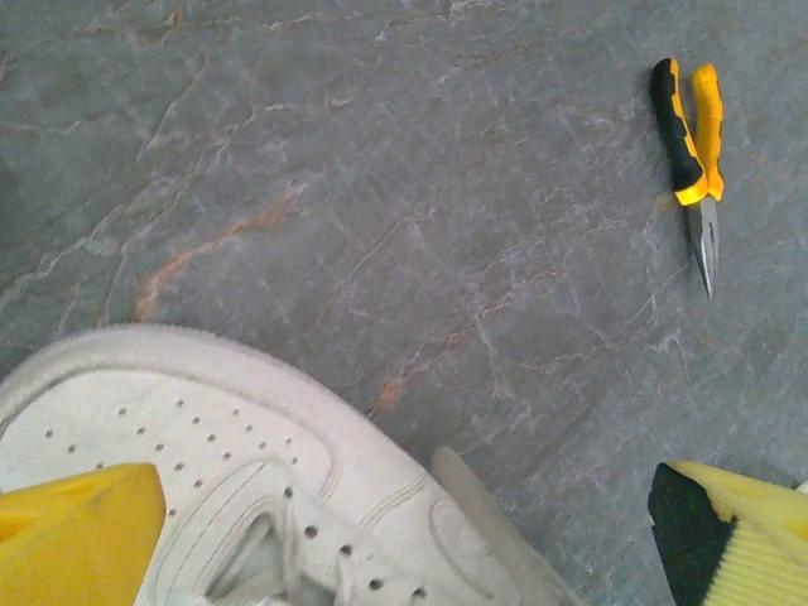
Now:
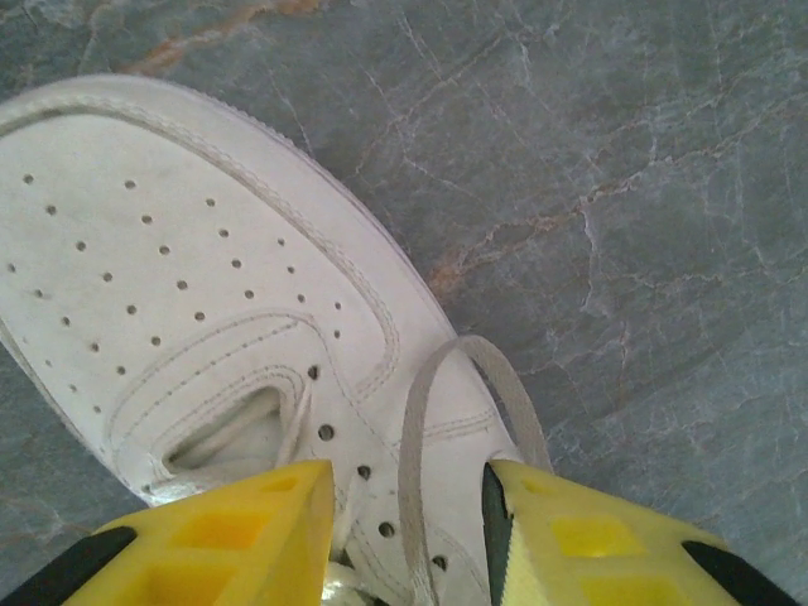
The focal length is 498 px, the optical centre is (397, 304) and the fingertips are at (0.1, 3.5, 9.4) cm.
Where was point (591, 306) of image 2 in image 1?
[498, 391]
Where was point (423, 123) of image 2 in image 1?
[359, 283]
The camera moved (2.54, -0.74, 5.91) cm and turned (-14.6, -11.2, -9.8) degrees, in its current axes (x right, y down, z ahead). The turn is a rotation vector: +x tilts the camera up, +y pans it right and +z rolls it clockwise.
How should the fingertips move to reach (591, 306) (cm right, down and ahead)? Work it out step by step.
In image 1: (498, 391)
Lens distortion: small, but the shift is too small to rely on once the turn is undone
Depth by eye ≈ 19.8 cm
Right of the camera = (x - centre x) · depth / focal length = (591 - 397) · 19.8 / 498 = 7.7 cm
Down from the camera = (y - centre y) · depth / focal length = (306 - 304) · 19.8 / 498 = 0.1 cm
Offset = (right, down, depth) - fingertips = (7.7, 0.1, 19.8) - (0.1, 3.5, 9.4) = (7.6, -3.4, 10.4) cm
Between the fingers? no
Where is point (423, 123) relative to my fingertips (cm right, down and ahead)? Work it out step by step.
In image 1: (359, 283)
Lens distortion: small
Without the rotation = (359, 283) rotated by (14.6, 11.2, 9.8) degrees = (473, 153)
Parallax in x = 473 - 423 = 50 px
Pixels from centre = 473 - 397 = 76 px
Depth = (focal length · move right - pixels from centre · move ahead) / parallax = (498 · 2.54 - 76 · 5.91) / 50 = (1264.92 - 449.16) / 50 = 815.76 / 50 = 16.3 cm
Right of the camera = (x - centre x) · depth / focal length = (423 - 397) · 16.3 / 498 = 0.9 cm
Down from the camera = (y - centre y) · depth / focal length = (123 - 304) · 16.3 / 498 = -5.9 cm
Offset = (right, down, depth) - fingertips = (0.9, -5.9, 16.3) - (0.1, 3.5, 9.4) = (0.8, -9.4, 6.9) cm
Between the fingers? no
